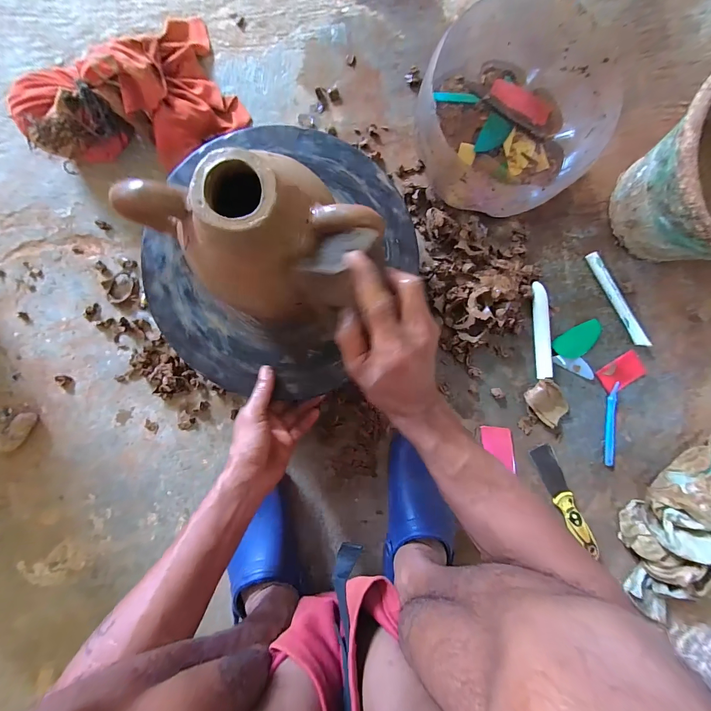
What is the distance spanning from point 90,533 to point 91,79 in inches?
24.48

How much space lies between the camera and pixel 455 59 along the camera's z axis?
1.507 feet

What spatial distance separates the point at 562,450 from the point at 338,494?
366 mm

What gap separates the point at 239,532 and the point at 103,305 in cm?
38.7

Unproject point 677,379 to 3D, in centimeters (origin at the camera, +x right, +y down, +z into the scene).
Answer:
(53.3, 3.9, 53.7)

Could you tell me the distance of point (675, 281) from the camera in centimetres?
52.5

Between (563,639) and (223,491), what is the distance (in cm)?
31.9

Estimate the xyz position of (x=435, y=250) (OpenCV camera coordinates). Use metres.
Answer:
(0.127, -0.169, 0.515)

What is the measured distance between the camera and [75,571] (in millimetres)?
508

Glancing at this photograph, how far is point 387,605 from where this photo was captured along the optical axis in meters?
0.32

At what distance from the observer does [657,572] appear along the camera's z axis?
506 mm

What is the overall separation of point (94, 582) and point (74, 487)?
5.64 inches

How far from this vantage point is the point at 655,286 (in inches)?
20.75

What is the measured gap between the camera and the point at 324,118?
494mm

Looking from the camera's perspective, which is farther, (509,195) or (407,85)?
(407,85)

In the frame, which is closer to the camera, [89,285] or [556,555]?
[556,555]

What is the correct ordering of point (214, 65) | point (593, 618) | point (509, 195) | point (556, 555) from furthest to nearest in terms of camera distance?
point (214, 65), point (509, 195), point (556, 555), point (593, 618)

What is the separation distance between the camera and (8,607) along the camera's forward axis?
19.80 inches

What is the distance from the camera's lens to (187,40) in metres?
0.47

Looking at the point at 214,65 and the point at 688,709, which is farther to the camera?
the point at 214,65

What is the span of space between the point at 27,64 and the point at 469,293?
71.6cm

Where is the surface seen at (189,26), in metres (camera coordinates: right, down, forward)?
(-0.243, -0.484, 0.470)

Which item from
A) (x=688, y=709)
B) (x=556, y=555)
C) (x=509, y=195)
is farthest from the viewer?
(x=509, y=195)
